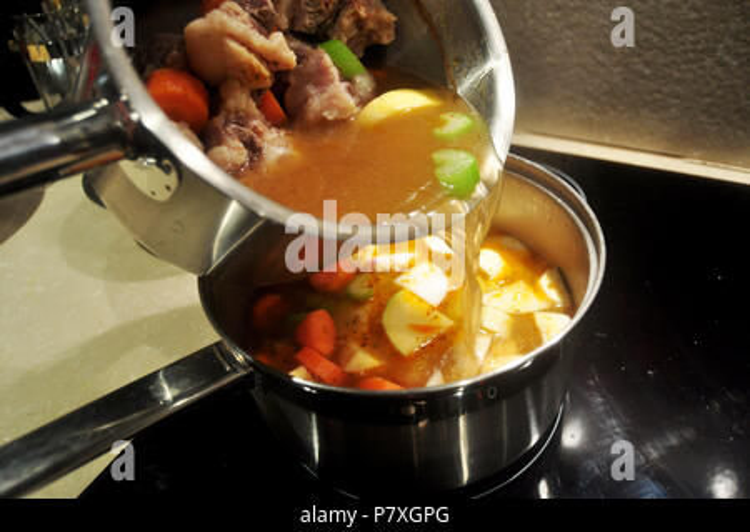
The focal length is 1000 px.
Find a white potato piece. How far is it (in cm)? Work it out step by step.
Location: (395, 105)
Endpoints: (357, 117), (437, 97)
Apparent size = √((437 - 357)² + (117 - 97)²) = 82 px
Actual size ≈ 4.2 cm
Depth = focal length × actual size / apparent size = 1000 × 4.2 / 82 = 51.2 cm
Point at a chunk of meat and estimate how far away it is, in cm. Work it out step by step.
Location: (242, 132)
Endpoints: (224, 84), (254, 167)
Apparent size = √((254 - 224)² + (167 - 84)²) = 88 px
Actual size ≈ 4.2 cm
Depth = focal length × actual size / apparent size = 1000 × 4.2 / 88 = 47.7 cm
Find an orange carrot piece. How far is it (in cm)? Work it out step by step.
Location: (180, 97)
Endpoints: (154, 70), (207, 120)
Apparent size = √((207 - 154)² + (120 - 70)²) = 73 px
Actual size ≈ 3.4 cm
Depth = focal length × actual size / apparent size = 1000 × 3.4 / 73 = 46.6 cm
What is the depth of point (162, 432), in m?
0.549
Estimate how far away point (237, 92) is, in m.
0.474
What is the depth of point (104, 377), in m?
0.588
